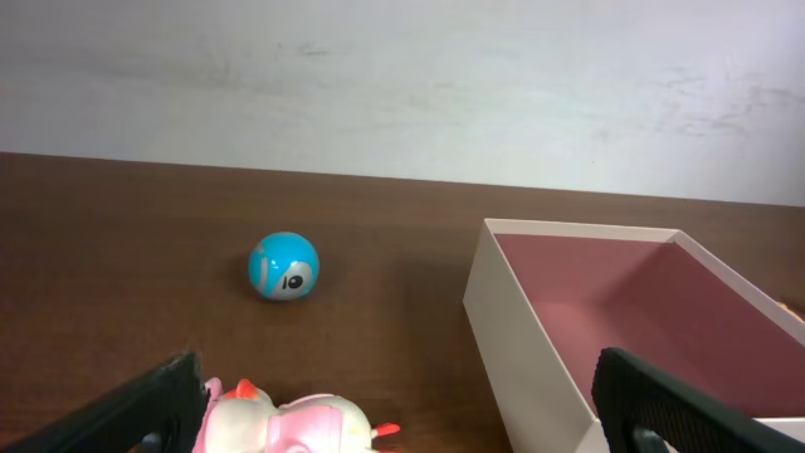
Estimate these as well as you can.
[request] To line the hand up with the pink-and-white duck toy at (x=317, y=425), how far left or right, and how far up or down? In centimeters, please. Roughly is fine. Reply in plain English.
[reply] To aim the arm at the pink-and-white duck toy at (x=317, y=425), jog it 4 centimeters to the left and 11 centimeters down.
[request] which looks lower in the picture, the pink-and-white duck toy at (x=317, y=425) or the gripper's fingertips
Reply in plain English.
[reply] The pink-and-white duck toy at (x=317, y=425) is lower in the picture.
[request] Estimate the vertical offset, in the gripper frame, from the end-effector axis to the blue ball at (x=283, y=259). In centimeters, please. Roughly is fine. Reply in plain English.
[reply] In the gripper's frame, the vertical correction needed to align with the blue ball at (x=283, y=259) is 10 centimeters down.
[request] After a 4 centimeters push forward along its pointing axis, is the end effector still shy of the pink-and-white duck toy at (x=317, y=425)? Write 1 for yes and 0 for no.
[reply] 1
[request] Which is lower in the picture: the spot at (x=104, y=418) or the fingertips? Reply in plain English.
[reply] In the picture, the spot at (x=104, y=418) appears lower than the fingertips.
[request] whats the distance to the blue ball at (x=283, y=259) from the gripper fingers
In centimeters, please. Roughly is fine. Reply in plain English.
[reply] The blue ball at (x=283, y=259) is located 26 centimeters from the end effector's fingertips.
